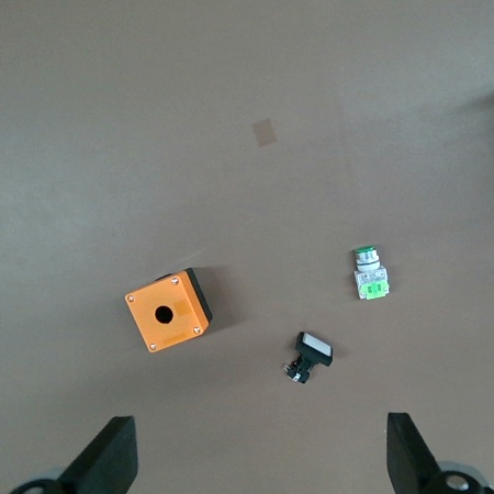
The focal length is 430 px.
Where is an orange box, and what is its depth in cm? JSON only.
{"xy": [171, 313], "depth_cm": 50.9}
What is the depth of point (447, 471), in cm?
11.5
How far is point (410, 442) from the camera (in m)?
0.13
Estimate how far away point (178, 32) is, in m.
0.51
